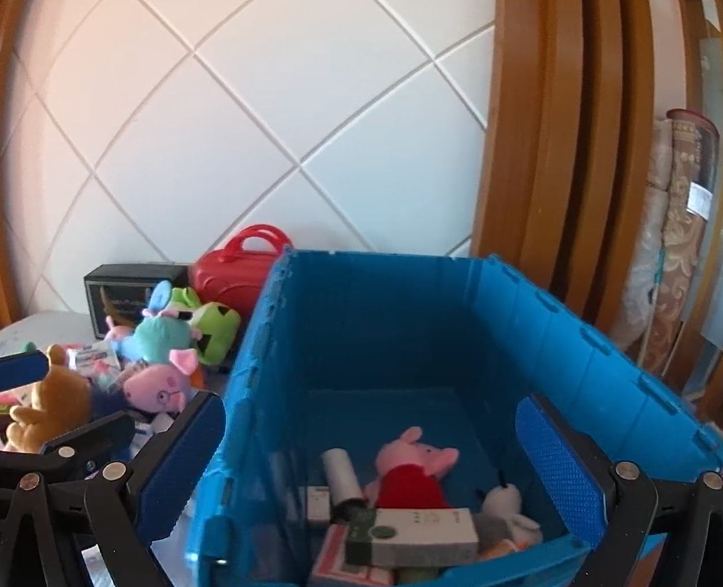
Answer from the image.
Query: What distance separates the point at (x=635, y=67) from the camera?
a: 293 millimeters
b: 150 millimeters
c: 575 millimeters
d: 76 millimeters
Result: c
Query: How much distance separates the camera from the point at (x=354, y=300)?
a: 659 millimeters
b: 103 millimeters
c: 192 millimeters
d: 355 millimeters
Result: a
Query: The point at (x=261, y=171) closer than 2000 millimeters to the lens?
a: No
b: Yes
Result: b
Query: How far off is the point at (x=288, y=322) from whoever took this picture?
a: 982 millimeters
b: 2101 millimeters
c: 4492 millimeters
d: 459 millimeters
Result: d
